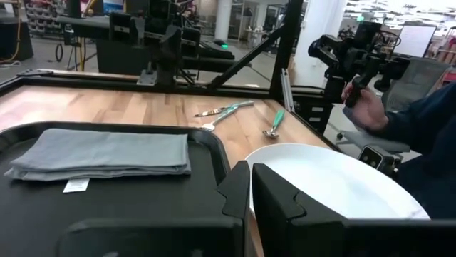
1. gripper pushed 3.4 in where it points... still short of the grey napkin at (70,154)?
yes
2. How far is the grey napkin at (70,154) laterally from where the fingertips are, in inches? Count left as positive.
+9.5
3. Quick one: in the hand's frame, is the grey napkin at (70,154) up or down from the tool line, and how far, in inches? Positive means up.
-3.5
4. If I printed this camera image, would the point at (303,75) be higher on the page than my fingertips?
yes
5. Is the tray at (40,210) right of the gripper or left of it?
left
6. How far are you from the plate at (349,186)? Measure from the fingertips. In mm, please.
312
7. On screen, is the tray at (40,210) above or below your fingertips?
below
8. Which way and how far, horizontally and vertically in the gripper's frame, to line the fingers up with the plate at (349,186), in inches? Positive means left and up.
(-6.9, -5.9)
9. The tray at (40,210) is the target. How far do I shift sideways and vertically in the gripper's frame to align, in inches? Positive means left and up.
(+8.5, -4.4)
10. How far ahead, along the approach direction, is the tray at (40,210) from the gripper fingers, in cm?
10.5
